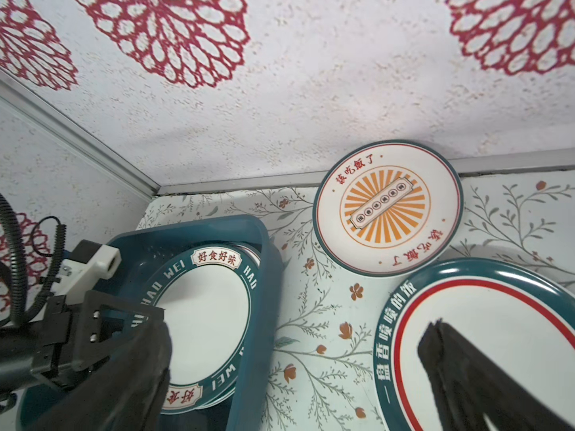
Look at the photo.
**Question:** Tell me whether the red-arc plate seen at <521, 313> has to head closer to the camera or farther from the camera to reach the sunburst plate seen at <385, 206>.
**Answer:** farther

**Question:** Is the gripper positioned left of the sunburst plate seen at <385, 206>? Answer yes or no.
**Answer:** yes

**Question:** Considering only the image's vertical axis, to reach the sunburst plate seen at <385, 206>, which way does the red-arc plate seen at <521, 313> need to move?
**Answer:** up

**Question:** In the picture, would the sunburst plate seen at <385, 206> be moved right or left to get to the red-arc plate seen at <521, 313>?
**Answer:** right

